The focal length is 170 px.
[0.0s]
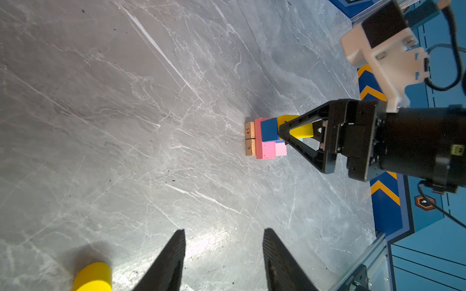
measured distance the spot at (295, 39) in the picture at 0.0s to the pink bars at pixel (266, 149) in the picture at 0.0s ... 279mm.
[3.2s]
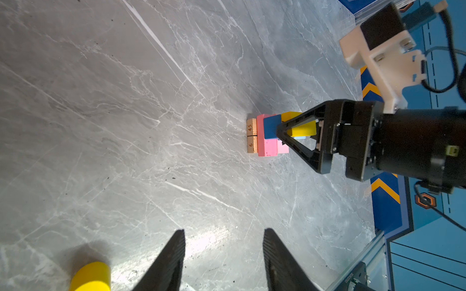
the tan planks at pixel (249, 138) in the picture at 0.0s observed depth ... 270mm.
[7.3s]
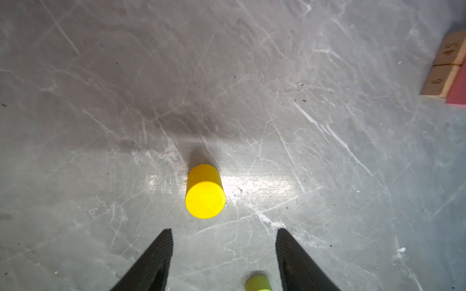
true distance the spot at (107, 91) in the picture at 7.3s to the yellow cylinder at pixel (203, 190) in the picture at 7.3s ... 98mm.
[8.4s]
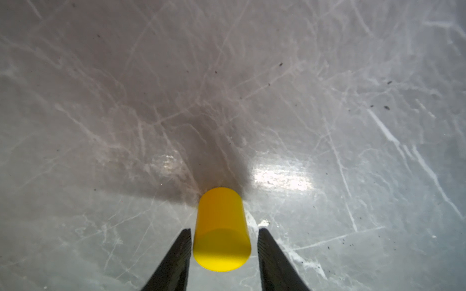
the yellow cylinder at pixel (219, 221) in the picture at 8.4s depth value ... 84mm.
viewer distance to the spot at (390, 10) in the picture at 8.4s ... 80mm.
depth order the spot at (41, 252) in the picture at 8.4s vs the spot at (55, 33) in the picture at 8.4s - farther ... The spot at (41, 252) in the picture at 8.4s.
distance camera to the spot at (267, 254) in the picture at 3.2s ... 90mm.
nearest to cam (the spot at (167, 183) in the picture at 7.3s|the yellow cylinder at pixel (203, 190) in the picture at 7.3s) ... The yellow cylinder at pixel (203, 190) in the picture at 7.3s.
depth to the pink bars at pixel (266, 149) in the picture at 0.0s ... 262mm.
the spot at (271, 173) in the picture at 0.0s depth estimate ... 309mm.
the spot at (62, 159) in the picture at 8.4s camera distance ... 92mm.
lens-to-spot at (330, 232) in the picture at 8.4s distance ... 130mm.
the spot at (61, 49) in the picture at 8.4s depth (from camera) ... 73mm.
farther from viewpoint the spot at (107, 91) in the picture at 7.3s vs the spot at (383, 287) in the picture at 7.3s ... The spot at (383, 287) in the picture at 7.3s.
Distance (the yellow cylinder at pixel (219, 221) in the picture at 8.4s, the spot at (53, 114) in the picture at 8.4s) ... 101mm.
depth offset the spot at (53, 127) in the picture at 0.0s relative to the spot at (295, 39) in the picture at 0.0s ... -243mm.
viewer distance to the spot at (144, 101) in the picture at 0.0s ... 191mm.
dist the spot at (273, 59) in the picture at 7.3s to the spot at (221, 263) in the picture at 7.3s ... 196mm.
